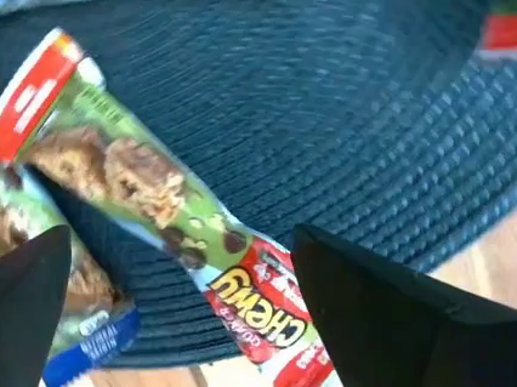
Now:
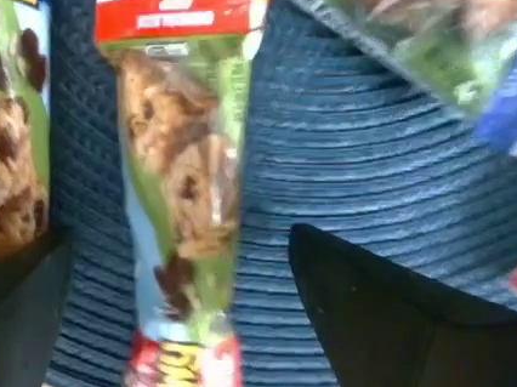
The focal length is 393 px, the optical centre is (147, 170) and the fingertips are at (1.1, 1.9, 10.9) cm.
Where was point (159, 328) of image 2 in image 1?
[202, 279]
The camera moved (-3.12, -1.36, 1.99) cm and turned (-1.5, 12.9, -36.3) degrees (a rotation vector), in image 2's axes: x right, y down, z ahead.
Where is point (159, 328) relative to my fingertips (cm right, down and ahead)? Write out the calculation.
Match in image 1: (202, 279)
Lens distortion: small
With the camera's turn undone = (202, 279) rotated by (1.5, -12.9, 36.3) degrees = (46, 254)
Shift in x = 46 − 159 = -113 px
Pixels from centre = 46 − 147 = -101 px
Depth = (focal length × move right − pixels from centre × move ahead) ÷ shift = (393 × (-3.12) − (-101) × 1.99) ÷ (-113) = (-1226.16 − (-200.99)) ÷ (-113) = -1025.17 ÷ (-113) = 9.1 cm
Right of the camera = (x − centre x) × depth ÷ focal length = (159 − 147) × 9.1 ÷ 393 = 0.3 cm
Down from the camera = (y − centre y) × depth ÷ focal length = (328 − 170) × 9.1 ÷ 393 = 3.7 cm
From the fingertips = (right, down, depth) − fingertips = (0.3, 3.7, 9.1) − (1.1, 1.9, 10.9) = (-0.8, 1.8, -1.8) cm
If I closed now, would that point be between the fingertips? maybe
